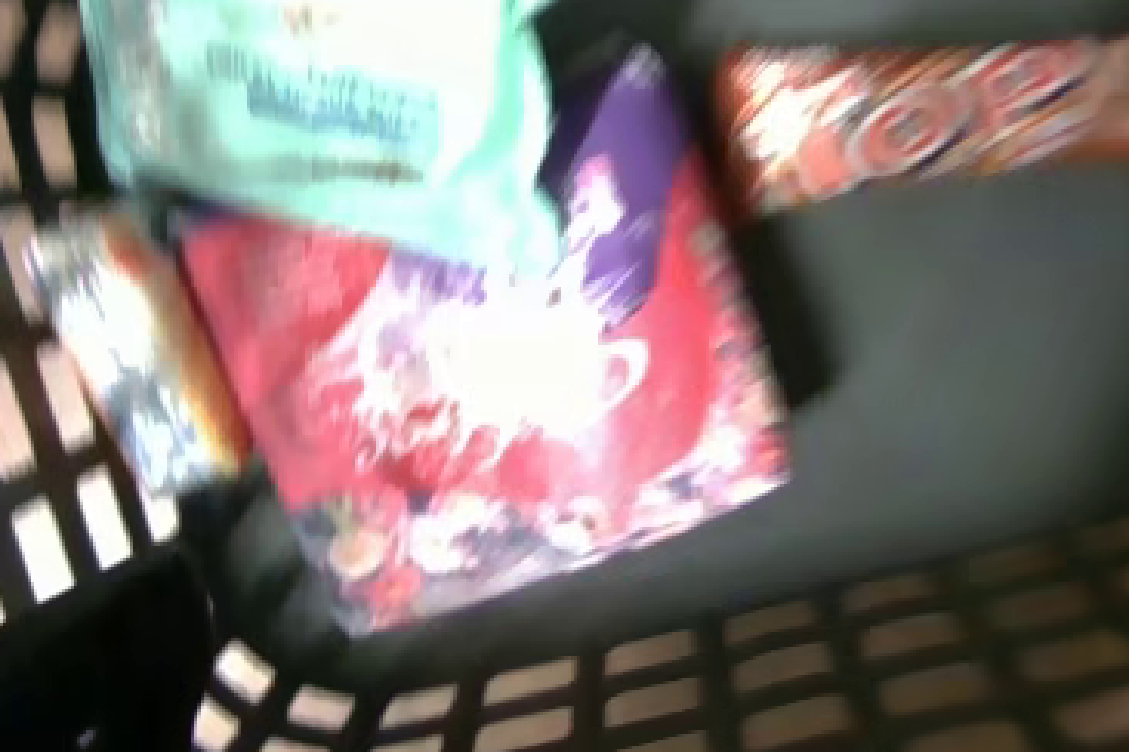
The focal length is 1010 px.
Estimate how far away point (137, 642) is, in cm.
8.8
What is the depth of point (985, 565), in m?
0.289
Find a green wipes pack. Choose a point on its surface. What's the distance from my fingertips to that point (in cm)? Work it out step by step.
Where the fingertips would meet: at (671, 607), depth ~ 9.5 cm
Green wipes pack: at (306, 32), depth ~ 22.7 cm
Ahead = object depth - fingertip depth = 22.7 - 9.5 = 13.2 cm
Right of the fingertips ~ -8.4 cm
Down from the fingertips ~ -8.4 cm
Distance = sqrt(ahead**2 + right**2 + down**2) = sqrt(13.2**2 + (-8.4)**2 + (-8.4)**2) = 17.8 cm
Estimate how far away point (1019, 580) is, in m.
0.276
